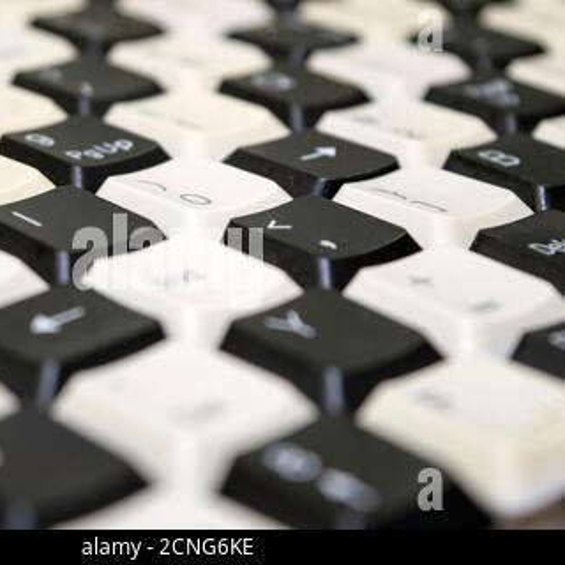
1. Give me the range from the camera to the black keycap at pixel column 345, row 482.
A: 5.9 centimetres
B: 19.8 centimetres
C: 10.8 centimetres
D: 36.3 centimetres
B
